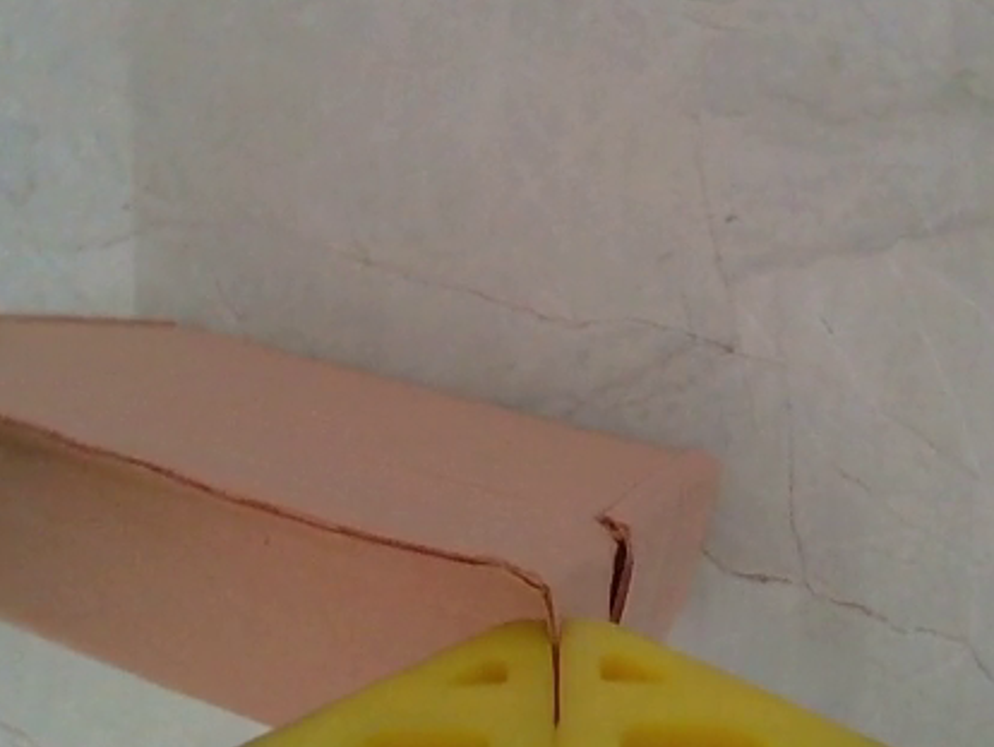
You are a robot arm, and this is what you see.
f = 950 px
- does the gripper need to shift left to line up with the salmon-orange thin-card paper box at pixel x=250, y=524
Yes or no?
- yes
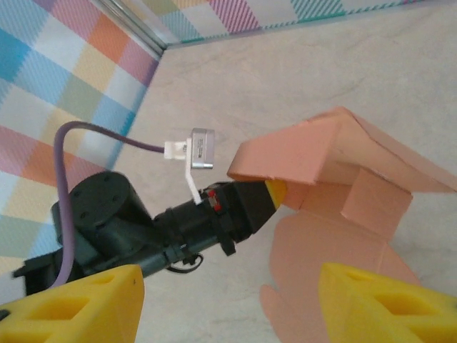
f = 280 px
- does the gripper need to shift left to line up with the salmon-orange thin-card paper box at pixel x=329, y=230
Yes or no?
- no
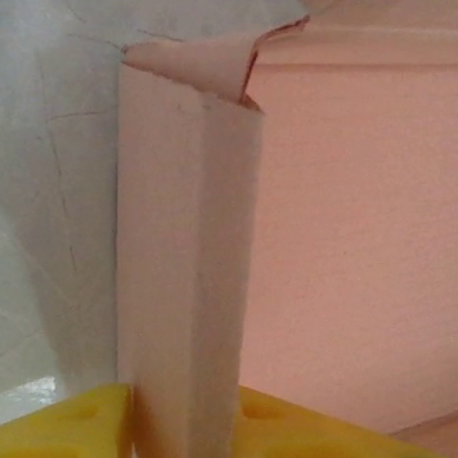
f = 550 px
- does the gripper need to shift left to line up with the paper box at pixel x=364, y=219
Yes or no?
- no
